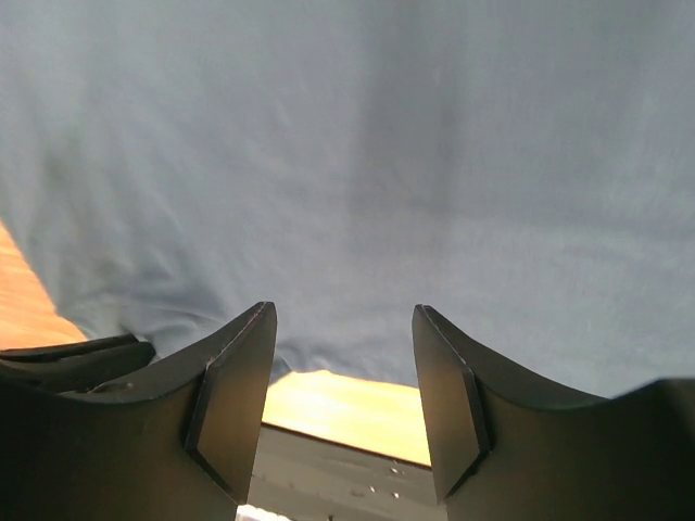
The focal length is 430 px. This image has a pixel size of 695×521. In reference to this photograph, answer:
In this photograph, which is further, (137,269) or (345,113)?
(137,269)

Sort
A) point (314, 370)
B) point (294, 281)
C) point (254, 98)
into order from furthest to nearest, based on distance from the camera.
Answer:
point (314, 370) > point (294, 281) > point (254, 98)

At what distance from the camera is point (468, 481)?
0.264 feet

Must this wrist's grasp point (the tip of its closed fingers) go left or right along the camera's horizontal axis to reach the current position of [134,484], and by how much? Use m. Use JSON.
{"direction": "left", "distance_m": 0.027}

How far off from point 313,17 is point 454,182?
97 millimetres

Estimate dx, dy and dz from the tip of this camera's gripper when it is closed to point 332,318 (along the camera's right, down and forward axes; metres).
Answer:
(-0.007, 0.018, 0.110)

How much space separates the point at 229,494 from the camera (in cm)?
9.5

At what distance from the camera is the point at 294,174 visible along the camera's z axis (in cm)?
22.4

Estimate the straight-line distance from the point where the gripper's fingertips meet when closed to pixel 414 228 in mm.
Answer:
84

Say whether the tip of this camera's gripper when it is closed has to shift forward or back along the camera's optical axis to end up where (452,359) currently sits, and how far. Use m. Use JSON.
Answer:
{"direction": "back", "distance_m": 0.057}

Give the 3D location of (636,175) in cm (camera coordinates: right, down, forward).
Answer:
(12.0, -3.5, 17.6)

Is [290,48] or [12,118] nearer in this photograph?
[290,48]

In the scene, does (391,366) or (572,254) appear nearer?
(572,254)

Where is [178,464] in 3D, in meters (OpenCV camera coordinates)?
(-0.027, 0.033, 0.067)

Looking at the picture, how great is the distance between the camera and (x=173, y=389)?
0.227 ft

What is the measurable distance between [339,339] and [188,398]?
0.648 feet

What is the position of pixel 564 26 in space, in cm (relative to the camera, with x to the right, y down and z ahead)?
(8.2, -8.9, 16.1)

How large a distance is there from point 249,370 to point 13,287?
34.9 centimetres

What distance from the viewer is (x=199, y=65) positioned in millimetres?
213

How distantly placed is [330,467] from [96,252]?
0.23 m

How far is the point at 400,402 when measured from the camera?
0.901ft

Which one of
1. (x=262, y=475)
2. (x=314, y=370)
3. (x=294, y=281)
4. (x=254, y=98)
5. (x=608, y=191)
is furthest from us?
(x=262, y=475)

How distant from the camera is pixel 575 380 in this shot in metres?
0.23

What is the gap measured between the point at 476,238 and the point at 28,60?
27.1cm

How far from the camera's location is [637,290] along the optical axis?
0.20m

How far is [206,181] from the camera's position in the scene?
24.3 centimetres

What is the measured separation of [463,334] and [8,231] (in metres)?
0.36
